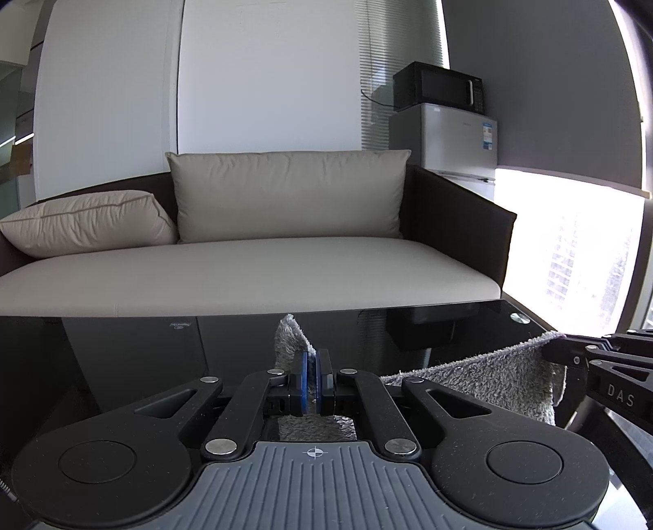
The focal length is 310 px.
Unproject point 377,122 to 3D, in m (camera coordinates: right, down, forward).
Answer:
(0.401, -1.021, 1.688)

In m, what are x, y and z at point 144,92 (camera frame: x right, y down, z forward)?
(-0.862, -0.988, 1.146)

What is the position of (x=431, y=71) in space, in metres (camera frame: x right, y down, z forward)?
(0.624, -1.135, 1.231)

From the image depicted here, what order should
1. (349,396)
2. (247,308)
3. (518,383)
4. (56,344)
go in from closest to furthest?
(349,396), (518,383), (56,344), (247,308)

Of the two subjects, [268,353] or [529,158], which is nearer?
[268,353]

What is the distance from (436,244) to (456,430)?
114.0cm

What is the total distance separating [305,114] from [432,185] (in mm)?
686

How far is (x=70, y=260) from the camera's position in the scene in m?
0.925

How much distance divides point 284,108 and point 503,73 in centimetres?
117.8

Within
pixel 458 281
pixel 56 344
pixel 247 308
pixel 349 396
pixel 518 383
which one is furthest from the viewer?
pixel 458 281

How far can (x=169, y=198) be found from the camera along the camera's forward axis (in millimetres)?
1180

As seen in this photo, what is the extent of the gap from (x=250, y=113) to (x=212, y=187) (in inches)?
19.64

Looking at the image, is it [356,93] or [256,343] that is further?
[356,93]

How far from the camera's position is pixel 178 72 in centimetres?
114.9

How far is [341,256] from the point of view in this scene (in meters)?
0.903

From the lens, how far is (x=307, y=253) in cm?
92.6

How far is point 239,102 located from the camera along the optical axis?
124.4 cm

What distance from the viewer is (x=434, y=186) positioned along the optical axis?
1.075 metres

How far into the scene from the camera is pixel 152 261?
0.882 metres

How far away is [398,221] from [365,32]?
141.6 centimetres

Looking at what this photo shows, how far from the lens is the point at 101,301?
2.067ft

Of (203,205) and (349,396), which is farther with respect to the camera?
(203,205)

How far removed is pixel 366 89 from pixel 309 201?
1108 mm
